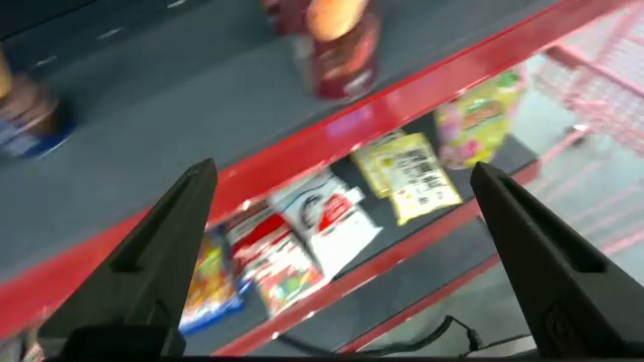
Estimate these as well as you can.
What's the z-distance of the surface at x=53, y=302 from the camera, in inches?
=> 11.1 inches.
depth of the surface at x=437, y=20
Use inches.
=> 13.2 inches.
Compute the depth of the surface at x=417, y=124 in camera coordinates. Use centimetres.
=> 78.9 centimetres.
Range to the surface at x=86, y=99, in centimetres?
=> 39.0 centimetres.
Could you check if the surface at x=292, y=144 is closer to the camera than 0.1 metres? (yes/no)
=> No.
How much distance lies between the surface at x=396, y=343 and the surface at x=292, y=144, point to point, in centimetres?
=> 91.2 centimetres.
